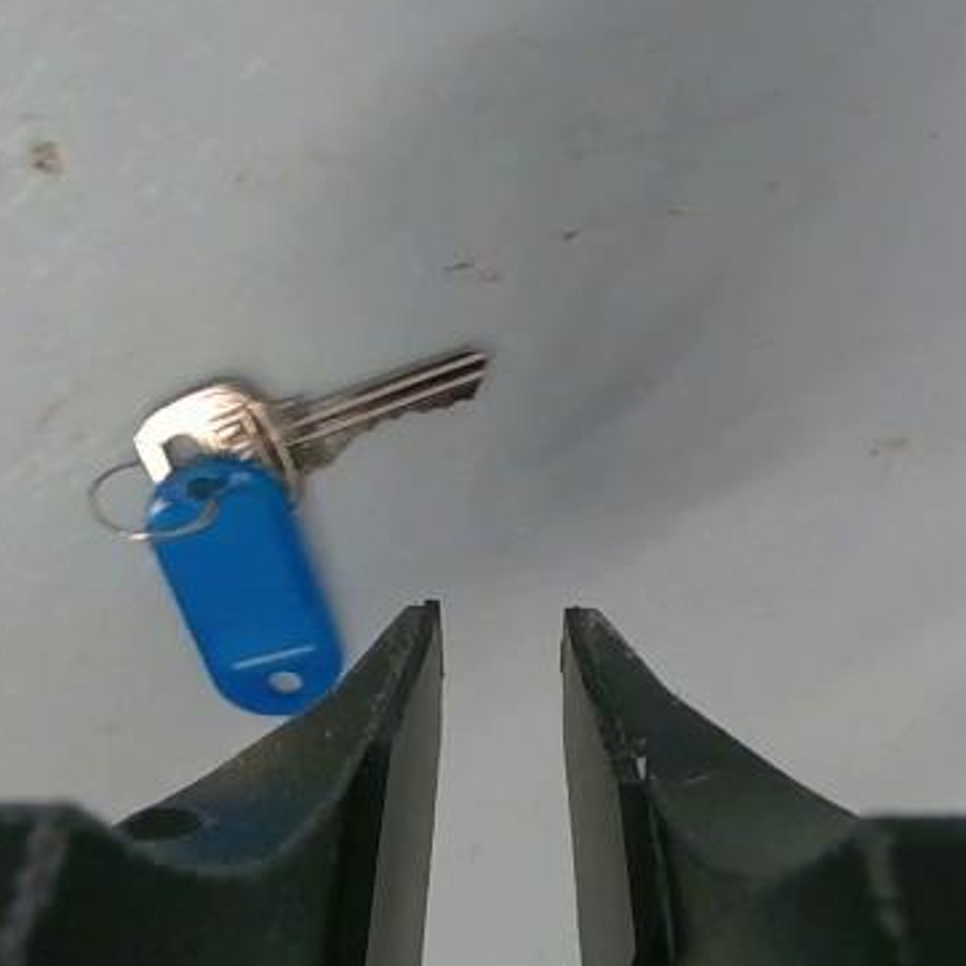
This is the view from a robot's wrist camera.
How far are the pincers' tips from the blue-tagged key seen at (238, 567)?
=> 45 millimetres.
